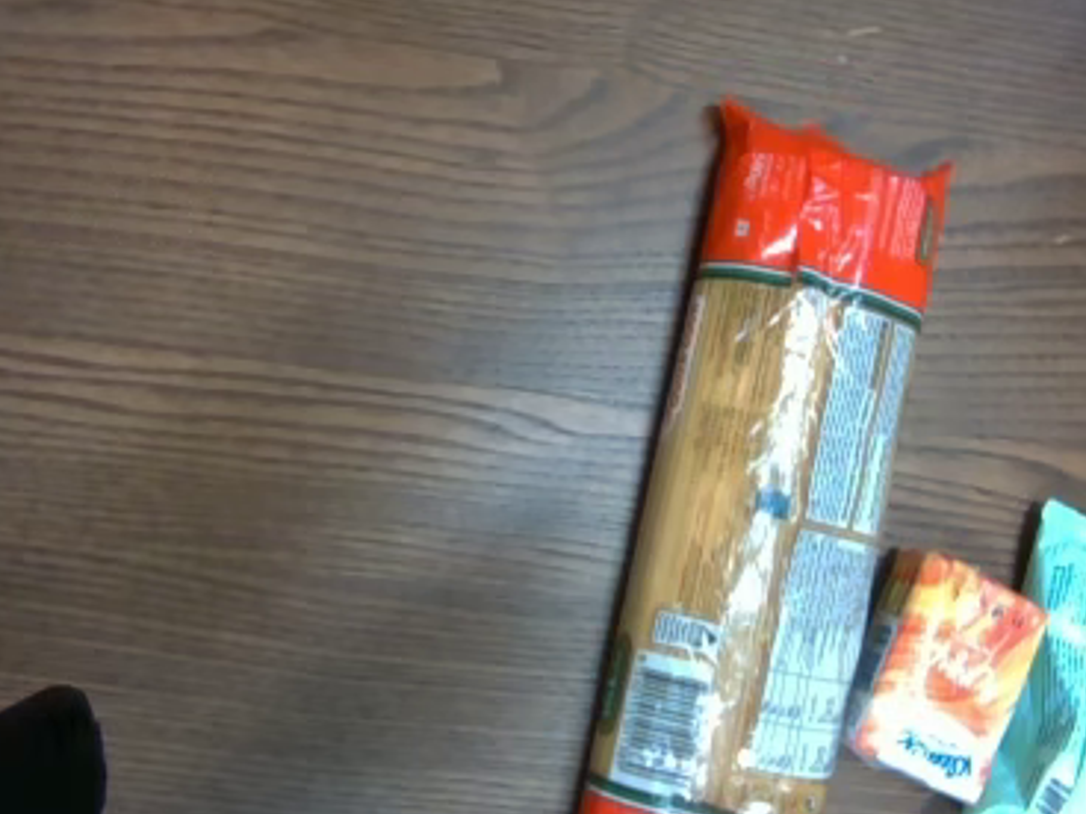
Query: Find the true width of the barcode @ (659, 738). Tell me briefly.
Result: Approximately 2.5 cm.
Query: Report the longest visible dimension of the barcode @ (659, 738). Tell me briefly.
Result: It comes to about 4.1 cm.
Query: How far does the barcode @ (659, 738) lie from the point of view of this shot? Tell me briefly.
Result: Estimated at 31.6 cm.
